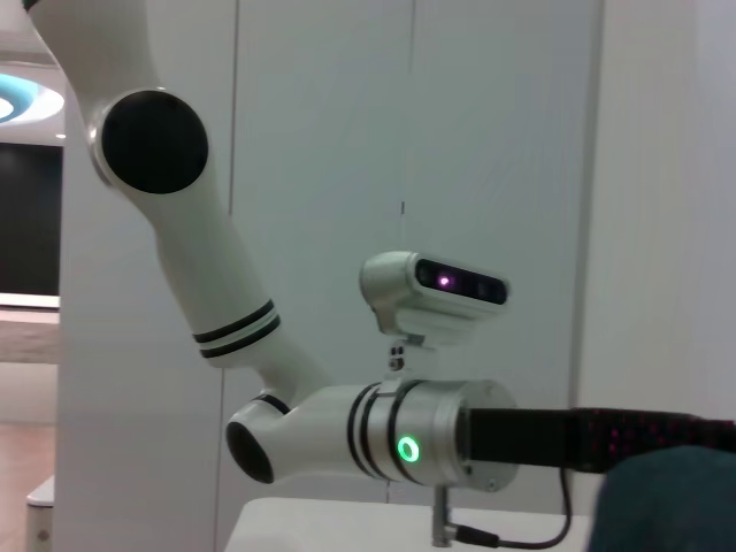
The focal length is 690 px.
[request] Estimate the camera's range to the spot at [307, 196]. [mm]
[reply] About 1382 millimetres
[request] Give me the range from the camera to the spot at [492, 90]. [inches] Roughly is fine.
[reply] About 54 inches
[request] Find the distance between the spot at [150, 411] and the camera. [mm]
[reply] About 1368 millimetres
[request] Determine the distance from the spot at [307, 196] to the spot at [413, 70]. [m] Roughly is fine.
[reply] About 0.32 metres
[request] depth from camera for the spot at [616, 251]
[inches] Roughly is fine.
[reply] About 48 inches
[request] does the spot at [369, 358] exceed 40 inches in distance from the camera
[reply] Yes
